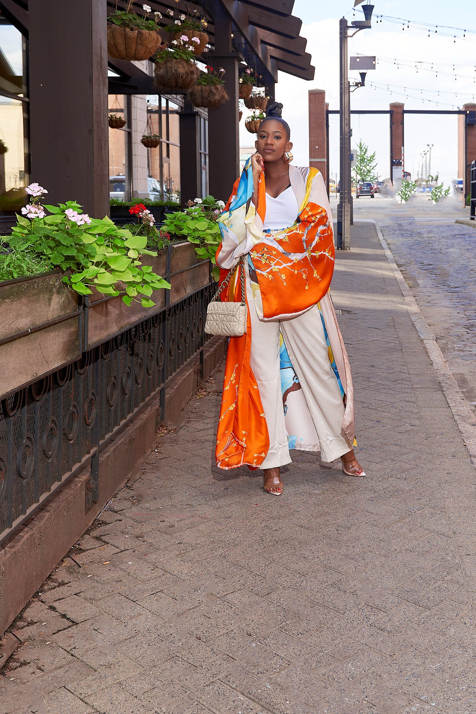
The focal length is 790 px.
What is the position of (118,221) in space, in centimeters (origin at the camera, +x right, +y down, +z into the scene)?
(-201, -228, 1327)

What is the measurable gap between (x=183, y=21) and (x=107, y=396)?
277 inches

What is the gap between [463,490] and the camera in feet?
14.6

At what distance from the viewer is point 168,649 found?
2.81 m

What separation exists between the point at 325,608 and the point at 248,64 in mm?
12735

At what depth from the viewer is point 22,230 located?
3.39 m

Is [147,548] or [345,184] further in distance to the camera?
[345,184]

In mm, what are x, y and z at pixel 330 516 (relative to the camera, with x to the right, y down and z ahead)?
(474, 819, 4070)

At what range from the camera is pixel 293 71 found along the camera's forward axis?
1633 centimetres

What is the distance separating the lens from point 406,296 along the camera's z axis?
42.7 feet

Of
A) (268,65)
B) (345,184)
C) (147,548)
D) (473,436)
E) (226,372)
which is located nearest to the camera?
(147,548)

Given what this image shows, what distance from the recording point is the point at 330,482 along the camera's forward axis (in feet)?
15.1

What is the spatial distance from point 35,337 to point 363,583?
1.69 m

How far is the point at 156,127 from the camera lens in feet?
63.0

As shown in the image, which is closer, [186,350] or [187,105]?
[186,350]

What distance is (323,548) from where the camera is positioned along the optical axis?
3674mm

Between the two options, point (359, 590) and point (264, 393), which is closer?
point (359, 590)

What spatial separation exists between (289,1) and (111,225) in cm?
810

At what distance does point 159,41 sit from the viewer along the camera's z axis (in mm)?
8008

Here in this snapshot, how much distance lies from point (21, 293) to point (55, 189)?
4.93 ft

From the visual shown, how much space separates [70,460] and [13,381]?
908 millimetres

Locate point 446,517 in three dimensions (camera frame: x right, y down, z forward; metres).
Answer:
(1.08, 0.83, 4.08)

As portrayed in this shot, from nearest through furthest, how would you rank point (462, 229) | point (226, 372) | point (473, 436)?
point (226, 372)
point (473, 436)
point (462, 229)
